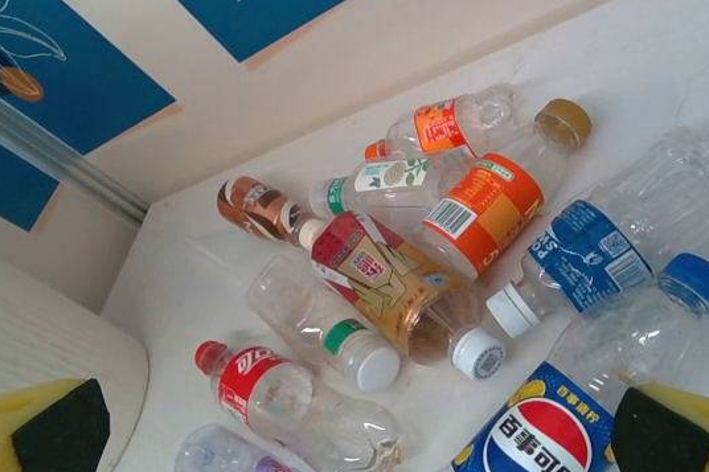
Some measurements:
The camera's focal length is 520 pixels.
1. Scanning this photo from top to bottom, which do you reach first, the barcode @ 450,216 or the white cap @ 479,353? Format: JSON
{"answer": "the barcode"}
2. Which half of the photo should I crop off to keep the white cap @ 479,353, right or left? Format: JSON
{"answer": "left"}
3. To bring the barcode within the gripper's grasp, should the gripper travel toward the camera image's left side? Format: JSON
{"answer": "no"}
